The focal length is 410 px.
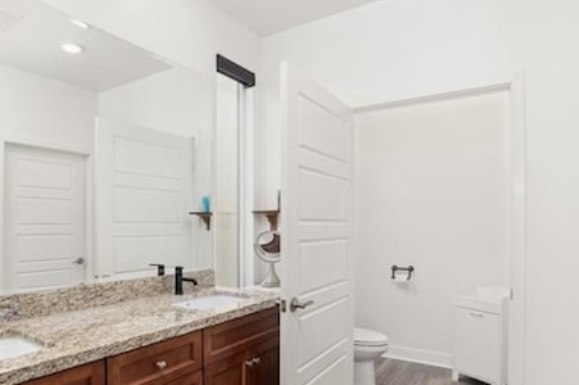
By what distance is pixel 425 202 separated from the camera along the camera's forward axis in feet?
13.1

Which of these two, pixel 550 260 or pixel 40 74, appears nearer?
pixel 40 74

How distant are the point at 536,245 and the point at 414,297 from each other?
184 centimetres

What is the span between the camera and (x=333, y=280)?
2374mm

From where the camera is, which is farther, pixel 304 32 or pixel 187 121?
pixel 304 32

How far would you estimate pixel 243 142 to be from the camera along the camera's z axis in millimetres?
2995

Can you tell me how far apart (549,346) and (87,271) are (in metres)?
2.34

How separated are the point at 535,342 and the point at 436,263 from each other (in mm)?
1695

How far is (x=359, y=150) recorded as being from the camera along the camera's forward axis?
4308 mm

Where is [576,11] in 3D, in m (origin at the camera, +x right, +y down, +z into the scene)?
(1.37, -0.86, 2.28)

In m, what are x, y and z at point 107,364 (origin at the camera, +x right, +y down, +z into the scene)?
(-0.61, 0.57, 1.27)

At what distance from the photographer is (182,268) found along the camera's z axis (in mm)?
2405

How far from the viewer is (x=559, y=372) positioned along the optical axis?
7.09 ft

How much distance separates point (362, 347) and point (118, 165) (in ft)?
7.29

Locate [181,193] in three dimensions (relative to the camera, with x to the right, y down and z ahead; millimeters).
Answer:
(-680, 11, 2489)

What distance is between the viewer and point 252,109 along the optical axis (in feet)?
10.0

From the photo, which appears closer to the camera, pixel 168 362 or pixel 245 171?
pixel 168 362

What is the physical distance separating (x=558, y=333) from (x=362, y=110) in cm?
163

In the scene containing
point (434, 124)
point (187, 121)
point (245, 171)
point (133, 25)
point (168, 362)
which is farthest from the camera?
point (434, 124)

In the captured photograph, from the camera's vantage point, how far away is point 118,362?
1.30 m

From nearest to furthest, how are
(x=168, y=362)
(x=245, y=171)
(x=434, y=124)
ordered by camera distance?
(x=168, y=362) < (x=245, y=171) < (x=434, y=124)

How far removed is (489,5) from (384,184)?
6.40 feet

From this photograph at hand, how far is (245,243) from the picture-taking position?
2.93 metres
